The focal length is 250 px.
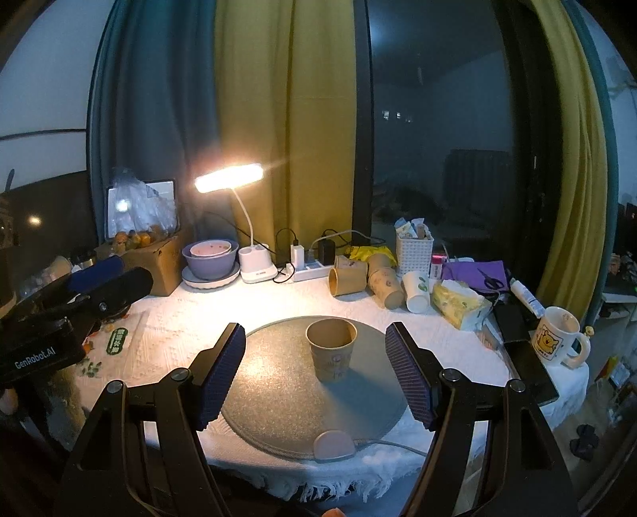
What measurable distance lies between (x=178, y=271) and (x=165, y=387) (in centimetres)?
65.2

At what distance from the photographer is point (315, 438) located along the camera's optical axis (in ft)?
0.81

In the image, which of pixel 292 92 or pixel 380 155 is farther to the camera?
pixel 380 155

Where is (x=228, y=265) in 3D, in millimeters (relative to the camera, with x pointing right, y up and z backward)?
(-234, -13, -637)

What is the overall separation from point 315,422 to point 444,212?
0.87 meters

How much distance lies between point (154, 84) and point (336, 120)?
1.843 feet

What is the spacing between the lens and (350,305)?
1.827ft

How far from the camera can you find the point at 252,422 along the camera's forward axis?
0.887ft

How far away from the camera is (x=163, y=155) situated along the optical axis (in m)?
0.60

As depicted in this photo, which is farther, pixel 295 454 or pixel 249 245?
pixel 249 245

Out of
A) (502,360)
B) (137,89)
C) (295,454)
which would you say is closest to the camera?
(295,454)

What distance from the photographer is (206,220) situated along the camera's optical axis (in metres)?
0.70

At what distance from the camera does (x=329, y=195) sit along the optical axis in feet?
2.17

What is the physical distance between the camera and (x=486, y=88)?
0.68m

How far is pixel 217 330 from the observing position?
461 mm

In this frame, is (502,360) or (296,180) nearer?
(502,360)

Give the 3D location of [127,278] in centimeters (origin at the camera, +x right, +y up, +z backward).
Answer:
(-10.8, -1.0, -11.1)

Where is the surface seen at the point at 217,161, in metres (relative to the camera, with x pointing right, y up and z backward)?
(-0.260, 0.268, -0.585)

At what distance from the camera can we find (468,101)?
0.69 meters

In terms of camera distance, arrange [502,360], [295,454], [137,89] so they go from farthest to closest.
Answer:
1. [137,89]
2. [502,360]
3. [295,454]

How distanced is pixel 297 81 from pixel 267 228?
1.382 feet

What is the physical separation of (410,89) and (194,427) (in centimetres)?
94.0

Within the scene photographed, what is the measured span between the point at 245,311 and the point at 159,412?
495 mm
